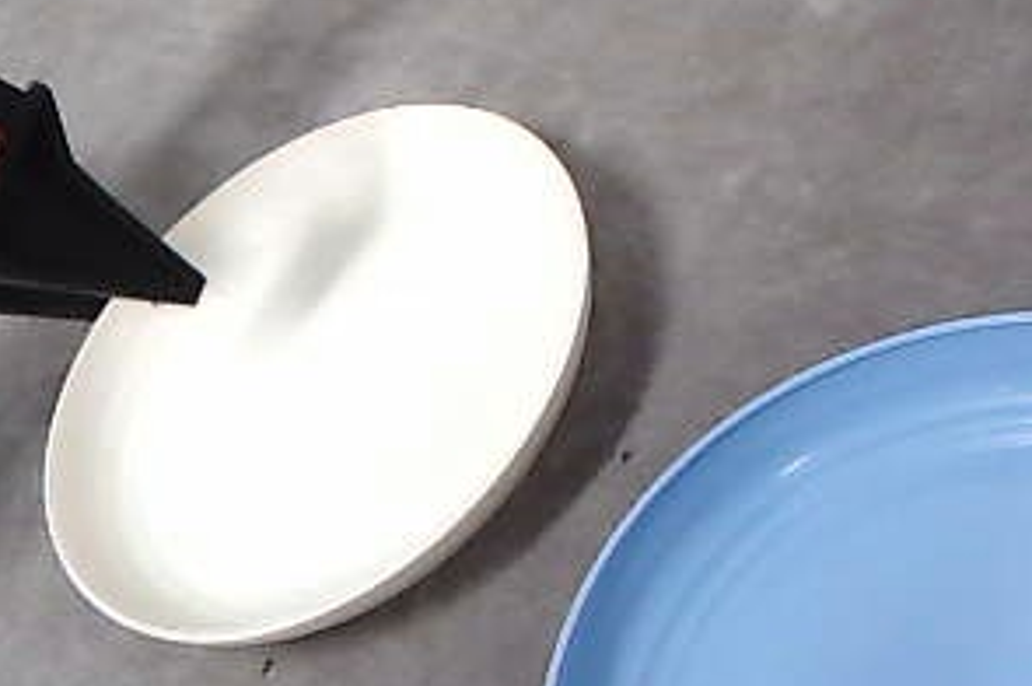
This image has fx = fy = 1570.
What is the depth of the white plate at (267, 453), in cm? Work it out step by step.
Actual size ≈ 19.8 cm
Edges: (124, 624), (527, 131)
Apparent size = sqrt((527 - 124)^2 + (624 - 131)^2) = 637 px
Depth = focal length * actual size / apparent size = 1570 * 19.8 / 637 = 48.8 cm
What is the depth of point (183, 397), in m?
0.546
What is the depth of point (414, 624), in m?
0.442
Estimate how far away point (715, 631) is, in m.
0.379
